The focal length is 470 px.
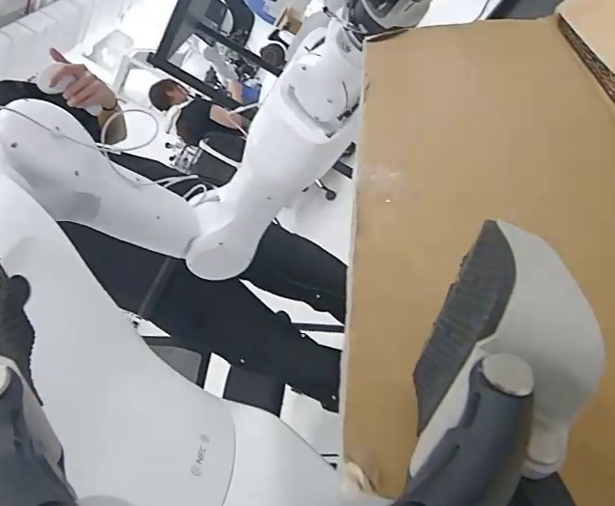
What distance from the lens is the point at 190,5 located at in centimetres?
85.9

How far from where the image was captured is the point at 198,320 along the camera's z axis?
1.007m

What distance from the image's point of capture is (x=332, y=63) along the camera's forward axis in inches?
18.61

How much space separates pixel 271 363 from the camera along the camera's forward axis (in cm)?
110.0

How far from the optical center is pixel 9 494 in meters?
0.068

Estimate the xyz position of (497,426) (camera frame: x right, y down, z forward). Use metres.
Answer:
(0.029, 0.028, 0.078)

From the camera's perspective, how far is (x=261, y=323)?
1.077 m

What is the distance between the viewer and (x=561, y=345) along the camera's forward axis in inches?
3.54

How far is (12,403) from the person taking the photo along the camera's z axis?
3.05 inches

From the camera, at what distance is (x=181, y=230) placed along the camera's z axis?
64.3 centimetres
